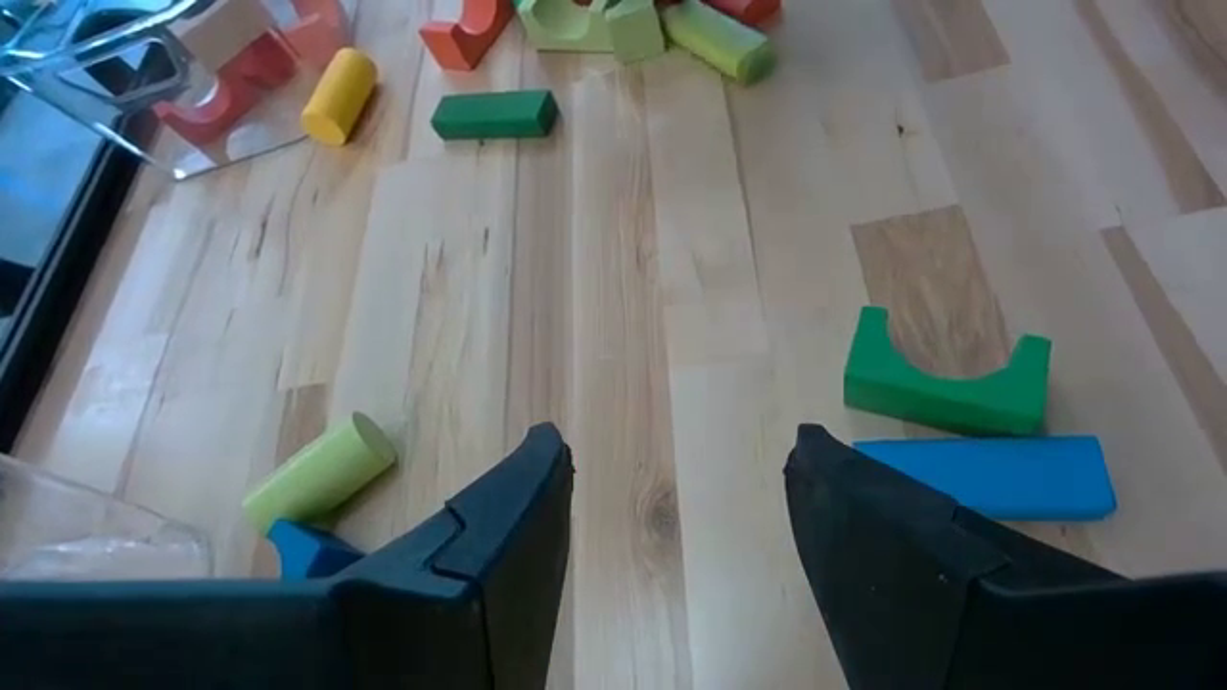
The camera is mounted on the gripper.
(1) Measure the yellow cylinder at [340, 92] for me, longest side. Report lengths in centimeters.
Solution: 6.7cm.
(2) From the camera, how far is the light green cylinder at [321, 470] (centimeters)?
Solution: 26.7cm.
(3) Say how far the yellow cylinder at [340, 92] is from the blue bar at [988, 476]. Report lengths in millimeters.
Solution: 420mm.
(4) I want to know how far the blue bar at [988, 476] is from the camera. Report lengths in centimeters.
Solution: 20.1cm.
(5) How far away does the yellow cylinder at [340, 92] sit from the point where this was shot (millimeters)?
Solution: 403mm.
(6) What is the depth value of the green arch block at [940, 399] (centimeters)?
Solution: 20.5cm.
